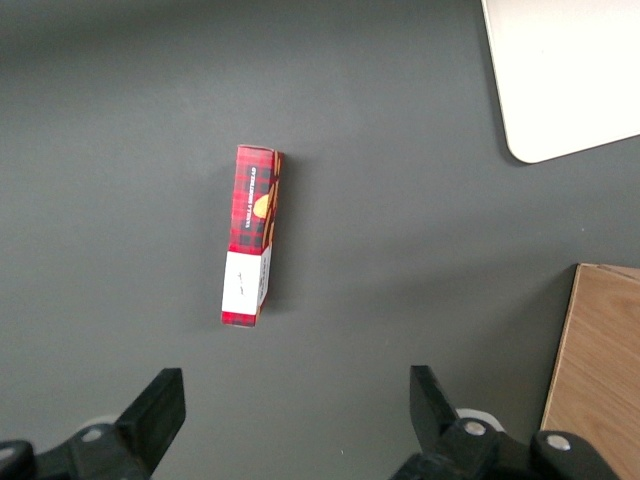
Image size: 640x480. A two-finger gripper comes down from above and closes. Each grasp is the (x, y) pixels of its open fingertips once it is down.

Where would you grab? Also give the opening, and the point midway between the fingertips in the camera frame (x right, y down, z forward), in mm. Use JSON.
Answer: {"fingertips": [[225, 233], [275, 240]], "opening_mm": 61, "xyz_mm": [-89, -10, 479]}

